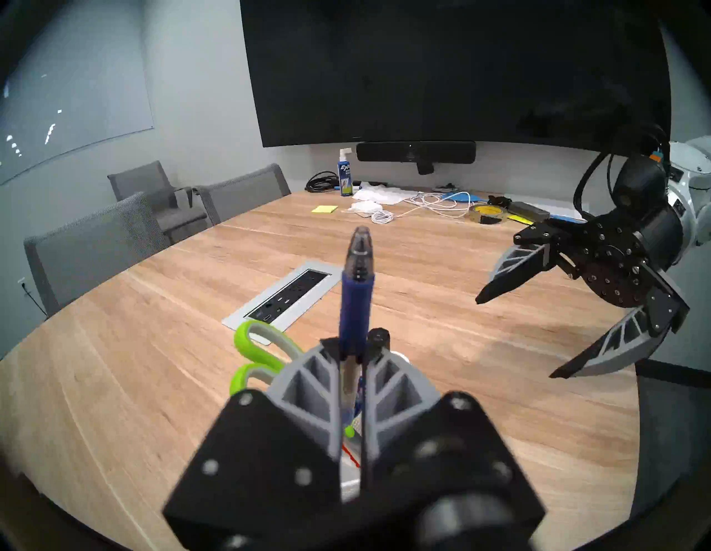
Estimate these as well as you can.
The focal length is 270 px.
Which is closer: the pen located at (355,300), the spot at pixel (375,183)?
the pen located at (355,300)
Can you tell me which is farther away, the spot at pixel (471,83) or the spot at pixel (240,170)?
the spot at pixel (240,170)
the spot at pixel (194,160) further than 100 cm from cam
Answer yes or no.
yes
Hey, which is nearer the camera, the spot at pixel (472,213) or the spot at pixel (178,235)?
the spot at pixel (472,213)
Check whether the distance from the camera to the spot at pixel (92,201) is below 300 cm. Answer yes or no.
yes
